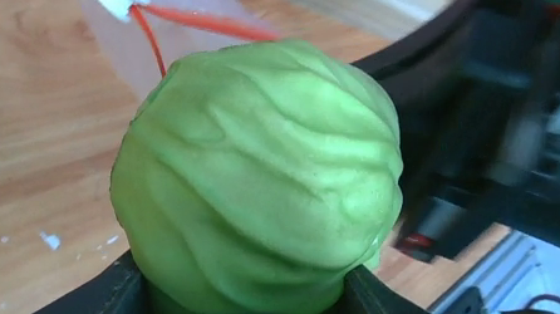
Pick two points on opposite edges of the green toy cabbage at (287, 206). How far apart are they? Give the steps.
True size: about 6.4 cm
Opposite edges: (127, 233), (398, 189)
Size in the image = sqrt((398 - 127)^2 + (233 - 189)^2) = 275 px
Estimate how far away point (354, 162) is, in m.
0.11
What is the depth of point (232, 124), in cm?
10.4
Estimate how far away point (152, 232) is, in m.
0.11
